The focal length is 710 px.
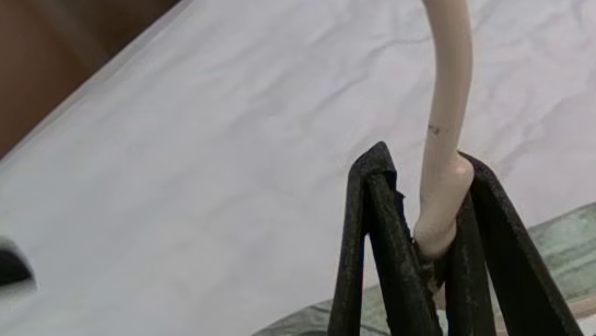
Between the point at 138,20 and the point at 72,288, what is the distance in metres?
1.160

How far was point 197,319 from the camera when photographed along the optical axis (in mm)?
609

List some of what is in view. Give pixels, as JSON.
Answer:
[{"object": "hanger", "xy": [451, 43]}]

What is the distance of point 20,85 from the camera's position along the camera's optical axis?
1.615 meters

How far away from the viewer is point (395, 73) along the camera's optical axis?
69.6 cm

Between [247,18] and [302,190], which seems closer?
[302,190]

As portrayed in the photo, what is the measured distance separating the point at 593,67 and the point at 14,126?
134.2 cm

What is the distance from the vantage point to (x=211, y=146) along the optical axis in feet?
2.380

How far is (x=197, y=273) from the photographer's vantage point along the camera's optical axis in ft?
2.090

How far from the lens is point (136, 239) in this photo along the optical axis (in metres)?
0.686

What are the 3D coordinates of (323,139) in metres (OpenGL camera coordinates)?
(0.025, 0.027, -0.679)

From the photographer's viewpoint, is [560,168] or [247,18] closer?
[560,168]

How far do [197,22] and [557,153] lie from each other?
1.479ft

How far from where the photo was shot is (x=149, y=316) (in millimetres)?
627

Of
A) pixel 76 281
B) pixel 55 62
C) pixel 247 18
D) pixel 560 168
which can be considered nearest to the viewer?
pixel 560 168

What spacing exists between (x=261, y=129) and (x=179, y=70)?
0.493 ft

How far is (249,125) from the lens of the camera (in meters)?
0.723

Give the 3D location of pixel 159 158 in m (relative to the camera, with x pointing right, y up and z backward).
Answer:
(-0.140, 0.009, -0.741)
